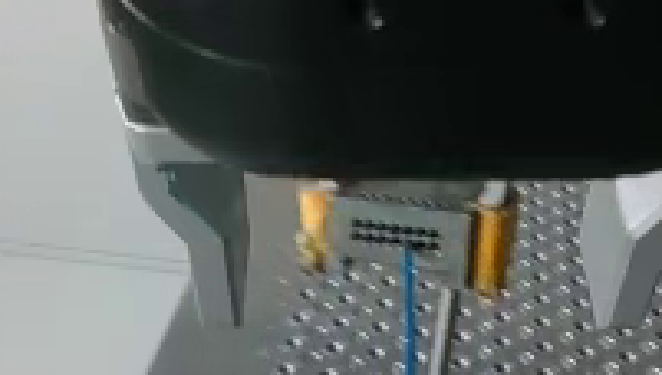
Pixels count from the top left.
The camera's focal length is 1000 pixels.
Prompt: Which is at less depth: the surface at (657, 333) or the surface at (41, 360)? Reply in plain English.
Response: The surface at (657, 333) is in front.

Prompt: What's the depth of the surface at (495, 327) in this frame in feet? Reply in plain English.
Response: I'd estimate 1.6 ft.

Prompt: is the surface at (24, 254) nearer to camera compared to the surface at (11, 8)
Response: no

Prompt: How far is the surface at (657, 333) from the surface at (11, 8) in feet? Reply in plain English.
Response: Straight line: 4.0 ft.

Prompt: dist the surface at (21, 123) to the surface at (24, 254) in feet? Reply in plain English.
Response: The distance is about 0.9 ft.

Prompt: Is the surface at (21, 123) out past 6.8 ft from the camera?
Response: no

